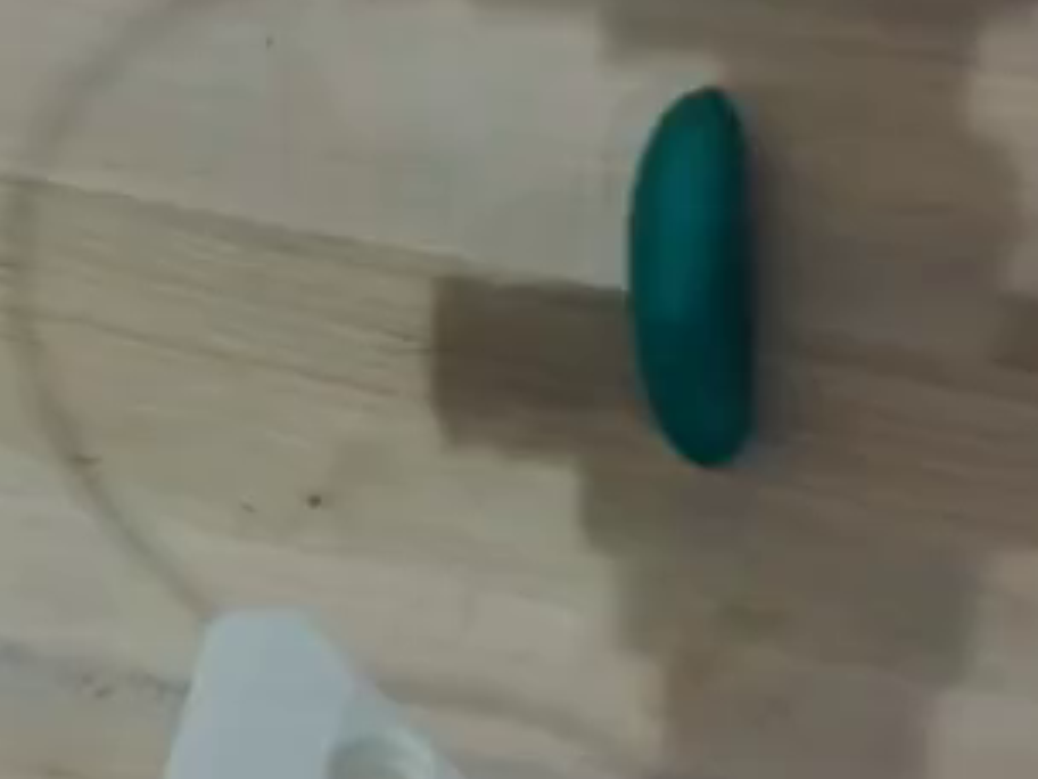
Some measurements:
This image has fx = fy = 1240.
Prompt: I'm curious how wide the vegetable is. (in cm) Digits only.
Response: 3.2

Prompt: So how far away from us is the vegetable in this picture in cm? Digits only.
Response: 30.1

Prompt: I need the length of the vegetable. (in cm) Digits only.
Response: 8.9

